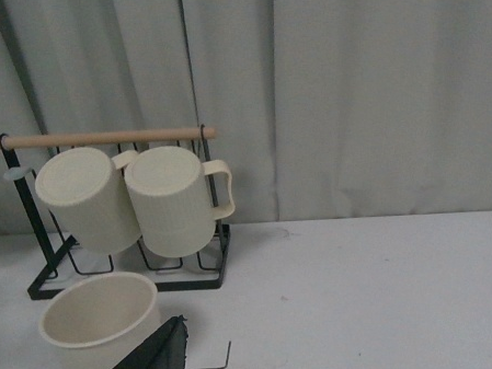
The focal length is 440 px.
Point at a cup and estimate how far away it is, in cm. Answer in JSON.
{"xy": [100, 319], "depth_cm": 41.7}
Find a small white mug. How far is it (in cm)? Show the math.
Position in the image: (175, 215)
Opposite edges: (168, 146), (199, 250)
Size in the image = sqrt((199 - 168)^2 + (250 - 146)^2) = 109 px
Real size: about 11.8 cm
Distance from the camera = focal length * real size / size in the image = 440 * 11.8 / 109 = 47.6 cm
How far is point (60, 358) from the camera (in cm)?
34.3
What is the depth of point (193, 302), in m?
0.510
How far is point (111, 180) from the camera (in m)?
0.432
